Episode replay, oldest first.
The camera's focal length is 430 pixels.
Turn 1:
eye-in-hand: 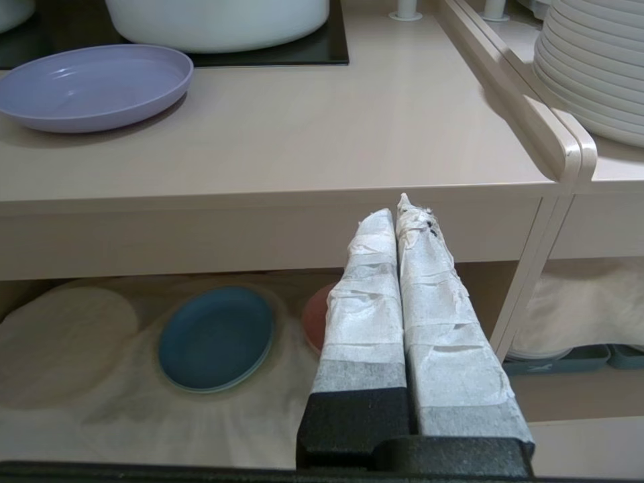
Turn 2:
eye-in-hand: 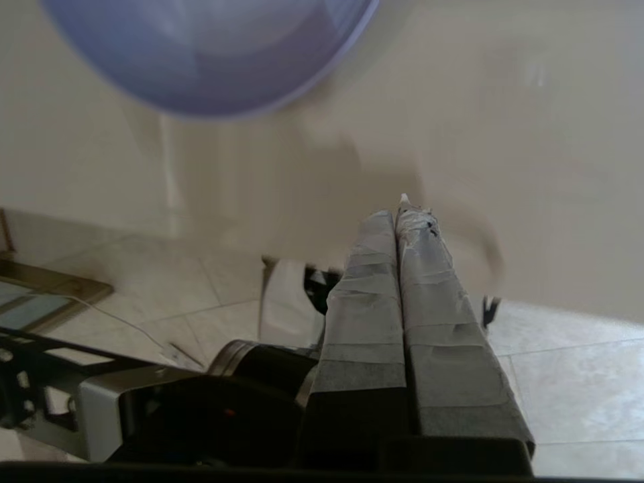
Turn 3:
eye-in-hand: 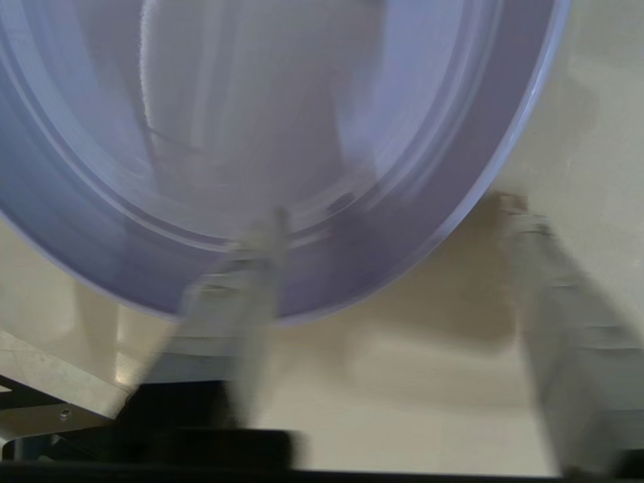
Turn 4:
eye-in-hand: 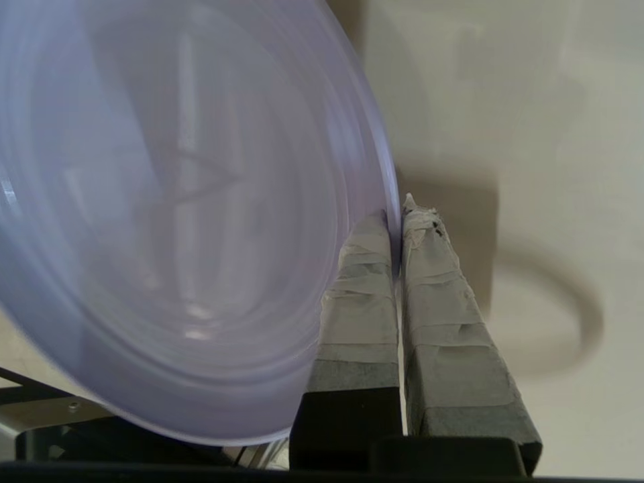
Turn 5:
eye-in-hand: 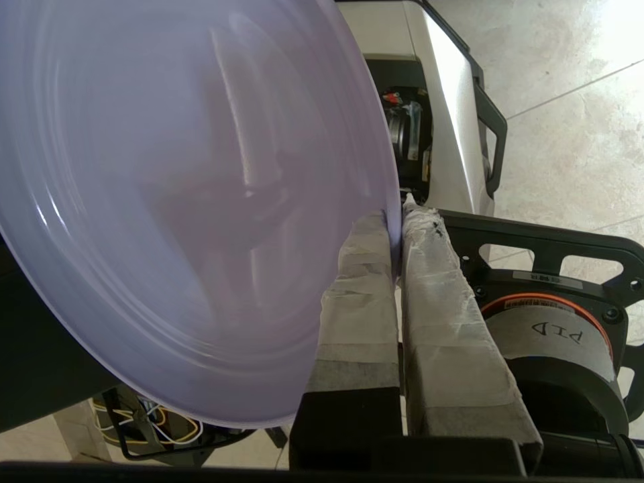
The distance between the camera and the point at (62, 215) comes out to 0.212 meters.
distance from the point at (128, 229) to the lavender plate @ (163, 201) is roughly 0.023 meters
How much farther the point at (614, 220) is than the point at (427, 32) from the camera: 0.235 meters.
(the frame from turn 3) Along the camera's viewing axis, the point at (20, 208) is 0.146 meters out.
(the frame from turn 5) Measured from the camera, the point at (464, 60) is 0.760 meters away.
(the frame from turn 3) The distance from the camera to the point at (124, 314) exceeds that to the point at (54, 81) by 0.041 meters.
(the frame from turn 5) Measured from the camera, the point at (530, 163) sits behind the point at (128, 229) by 0.772 meters.
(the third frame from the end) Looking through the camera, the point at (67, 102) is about 0.157 meters away.
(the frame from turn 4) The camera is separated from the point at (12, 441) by 0.423 meters.
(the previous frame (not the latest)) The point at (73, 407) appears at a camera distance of 0.459 meters.
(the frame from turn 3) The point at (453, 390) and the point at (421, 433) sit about 0.024 meters from each other.
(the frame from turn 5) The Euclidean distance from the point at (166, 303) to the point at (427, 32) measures 0.690 meters.
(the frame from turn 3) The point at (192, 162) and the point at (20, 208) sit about 0.056 meters from each other.
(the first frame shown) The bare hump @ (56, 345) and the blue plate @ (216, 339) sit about 0.269 meters from each other.
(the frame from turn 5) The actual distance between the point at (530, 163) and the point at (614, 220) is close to 0.240 meters.
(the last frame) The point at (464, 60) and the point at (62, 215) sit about 0.738 meters from each other.
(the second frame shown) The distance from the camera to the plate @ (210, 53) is 0.222 meters.
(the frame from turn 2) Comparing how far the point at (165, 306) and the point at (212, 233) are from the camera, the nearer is the point at (212, 233).
